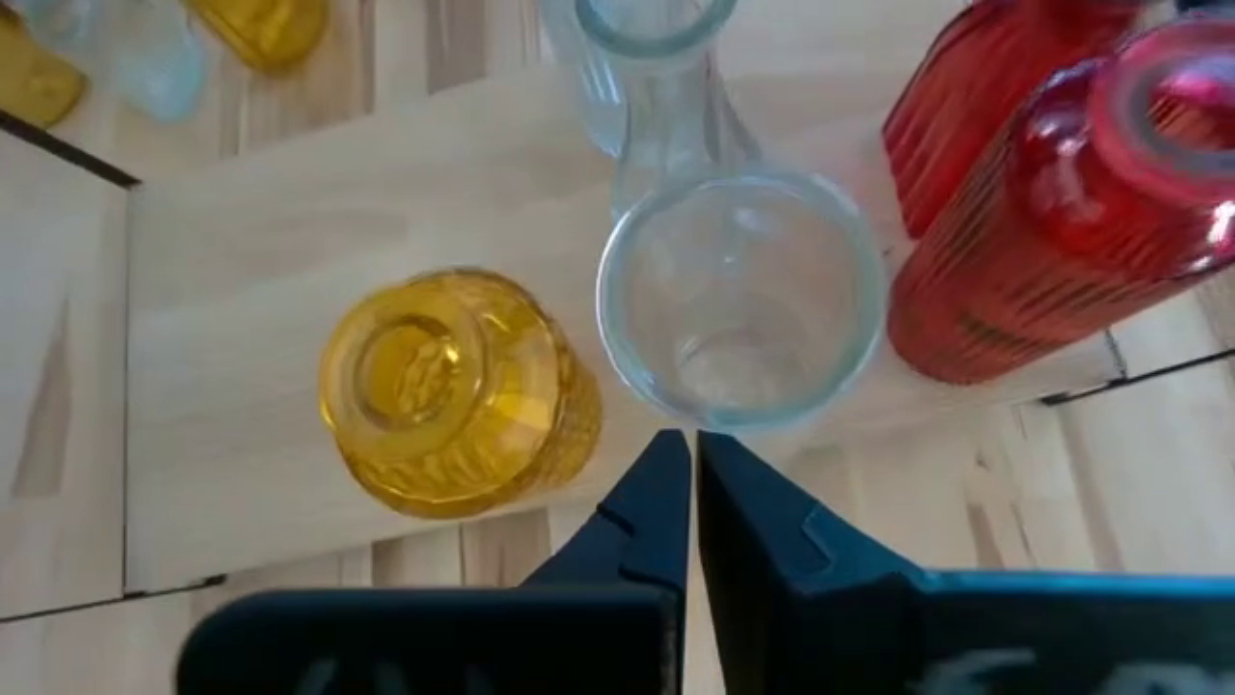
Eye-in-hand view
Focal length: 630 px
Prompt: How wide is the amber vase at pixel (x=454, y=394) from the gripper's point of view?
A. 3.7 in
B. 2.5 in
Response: B.

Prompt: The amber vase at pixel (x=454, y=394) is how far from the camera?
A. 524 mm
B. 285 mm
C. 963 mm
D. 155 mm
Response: D.

